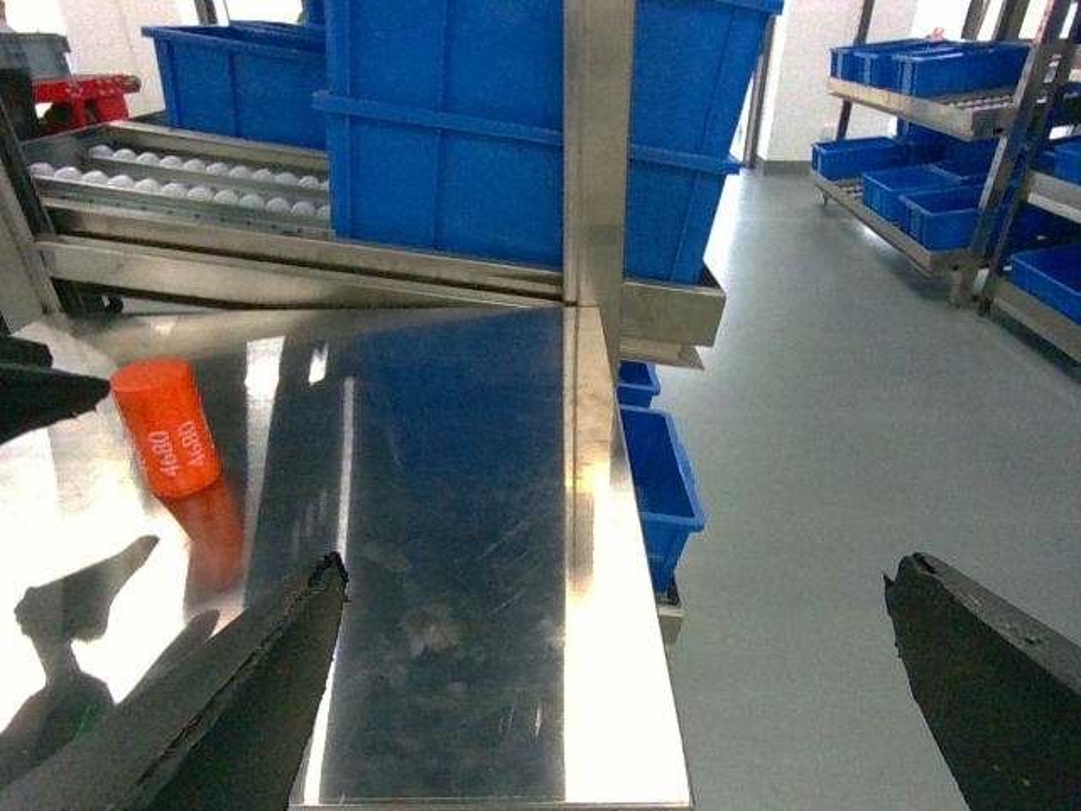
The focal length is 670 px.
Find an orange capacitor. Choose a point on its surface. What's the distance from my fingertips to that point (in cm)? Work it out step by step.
Where the fingertips would meet: at (615, 571), depth ≈ 10.1 cm
Orange capacitor: at (156, 392), depth ≈ 41.3 cm
Ahead = object depth − fingertip depth = 41.3 − 10.1 = 31.2 cm
Right of the fingertips ≈ -25.6 cm
Down from the fingertips ≈ -4.0 cm
Distance = √(ahead² + right² + down²) = √(31.2² + (-25.6)² + (-4.0)²) = 40.6 cm
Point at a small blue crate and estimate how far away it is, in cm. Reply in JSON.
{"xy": [651, 429], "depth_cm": 131.8}
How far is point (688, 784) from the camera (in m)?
0.280
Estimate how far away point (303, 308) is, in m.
0.769
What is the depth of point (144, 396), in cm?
41.0
